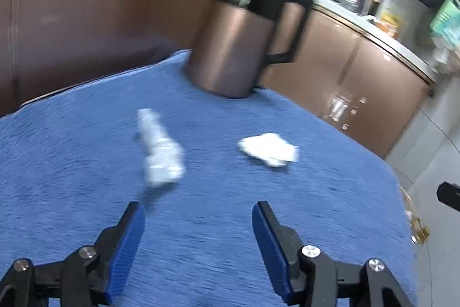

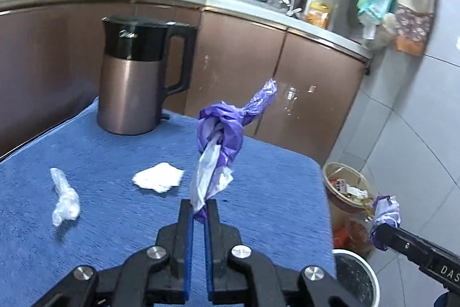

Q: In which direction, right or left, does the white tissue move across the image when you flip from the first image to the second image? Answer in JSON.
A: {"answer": "left"}
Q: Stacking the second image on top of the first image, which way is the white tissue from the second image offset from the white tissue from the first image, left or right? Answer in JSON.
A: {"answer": "left"}
